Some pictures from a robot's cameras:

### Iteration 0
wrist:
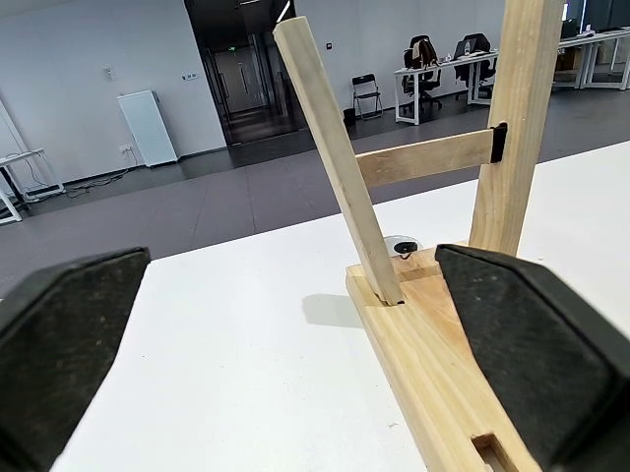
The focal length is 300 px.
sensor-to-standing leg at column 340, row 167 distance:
22 centimeters
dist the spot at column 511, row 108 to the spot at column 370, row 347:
22 centimeters
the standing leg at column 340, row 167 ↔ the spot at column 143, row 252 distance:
16 centimeters

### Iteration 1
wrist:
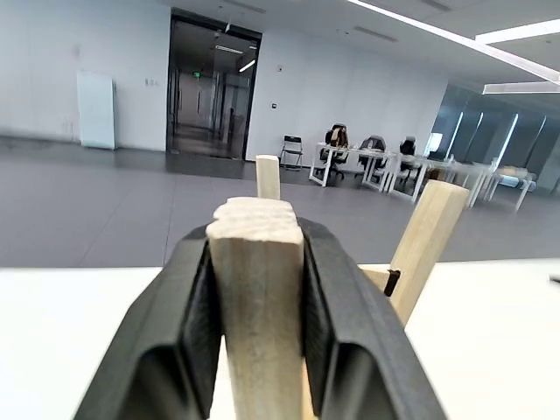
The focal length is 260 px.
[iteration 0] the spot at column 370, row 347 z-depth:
26 centimeters
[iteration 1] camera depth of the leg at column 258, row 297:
7 centimeters
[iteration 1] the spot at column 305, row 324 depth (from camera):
7 centimeters
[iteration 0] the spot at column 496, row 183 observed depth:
25 centimeters
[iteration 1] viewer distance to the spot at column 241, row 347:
8 centimeters
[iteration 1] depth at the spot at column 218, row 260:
7 centimeters
